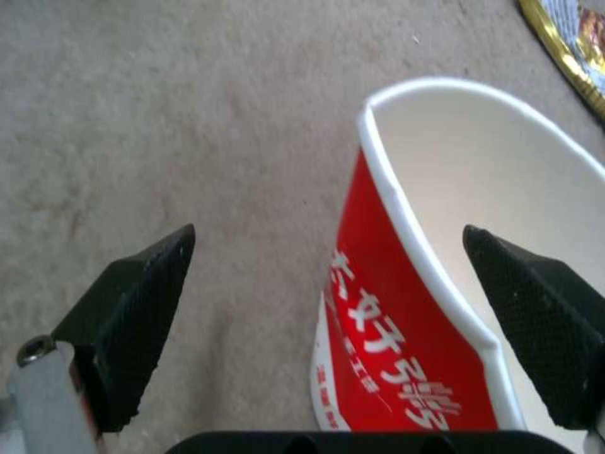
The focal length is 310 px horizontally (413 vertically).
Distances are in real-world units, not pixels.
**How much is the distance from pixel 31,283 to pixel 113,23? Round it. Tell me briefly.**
distance from pixel 31,283 to pixel 113,23 is roughly 0.12 m

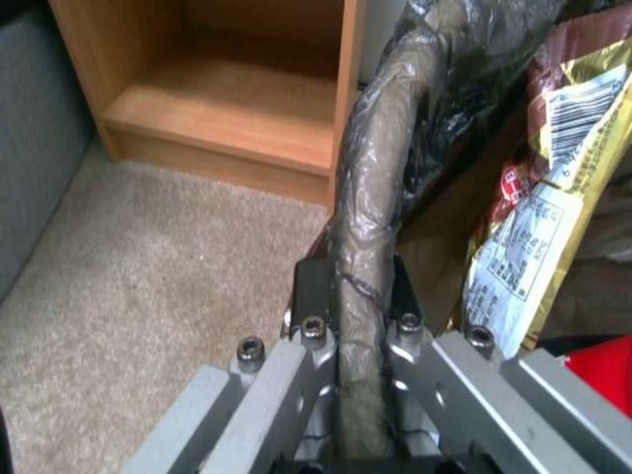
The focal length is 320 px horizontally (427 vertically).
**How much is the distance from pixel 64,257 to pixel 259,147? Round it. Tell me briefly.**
distance from pixel 64,257 to pixel 259,147 is roughly 0.30 m

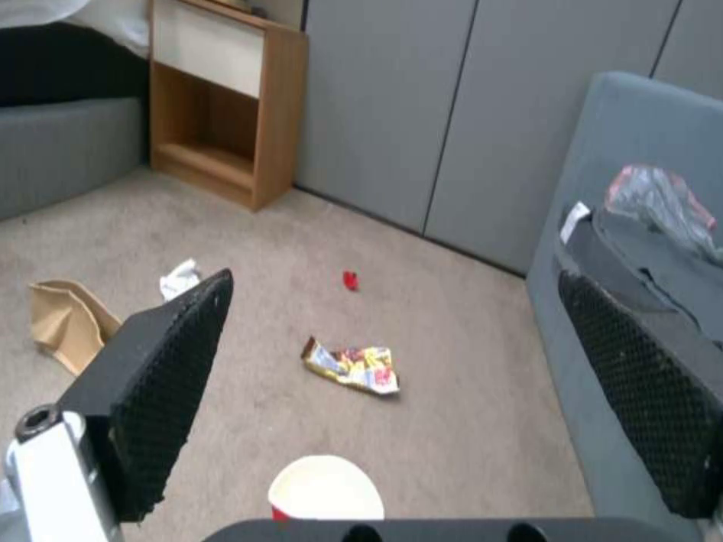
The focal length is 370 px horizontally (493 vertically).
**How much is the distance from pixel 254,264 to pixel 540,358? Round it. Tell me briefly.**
distance from pixel 254,264 to pixel 540,358 is roughly 0.85 m

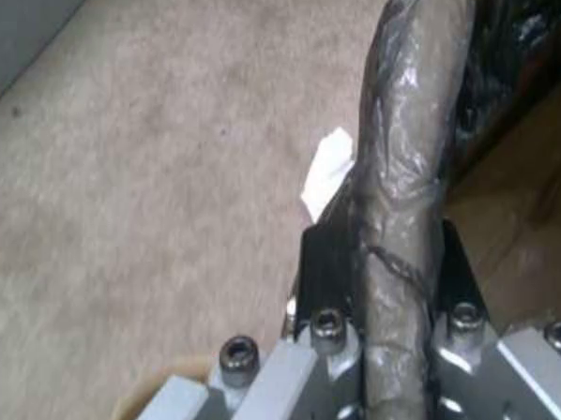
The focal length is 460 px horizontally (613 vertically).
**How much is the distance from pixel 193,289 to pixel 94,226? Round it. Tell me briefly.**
distance from pixel 193,289 to pixel 94,226 is roughly 0.13 m

